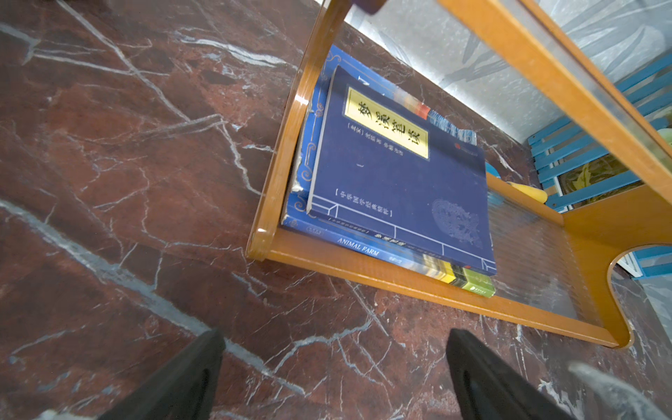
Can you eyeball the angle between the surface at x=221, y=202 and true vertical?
90 degrees
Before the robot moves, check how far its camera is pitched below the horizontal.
52 degrees
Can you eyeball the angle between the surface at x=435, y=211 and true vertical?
83 degrees
